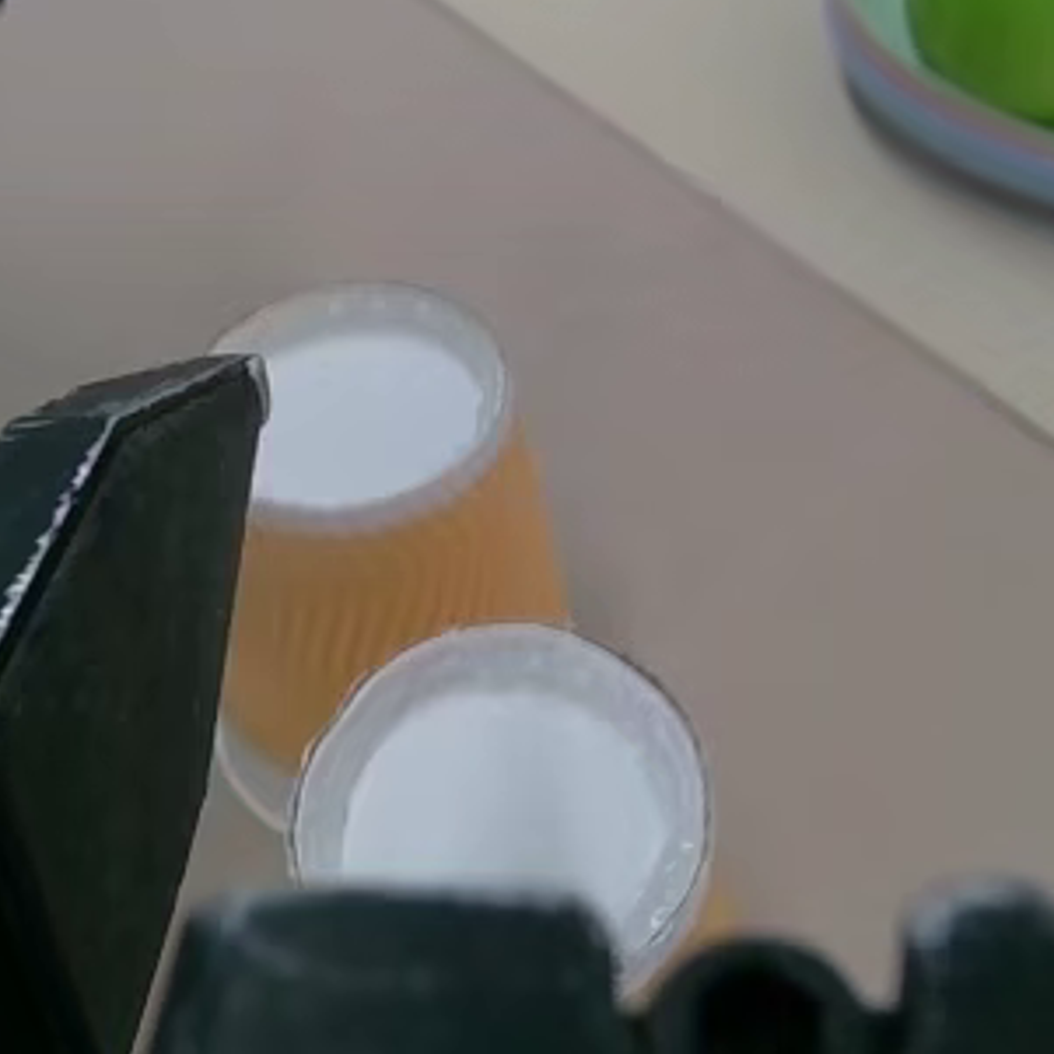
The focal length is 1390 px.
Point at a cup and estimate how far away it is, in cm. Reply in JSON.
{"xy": [505, 758], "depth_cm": 17.7}
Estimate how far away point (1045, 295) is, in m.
0.382
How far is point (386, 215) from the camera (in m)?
0.405
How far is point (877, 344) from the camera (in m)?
0.366
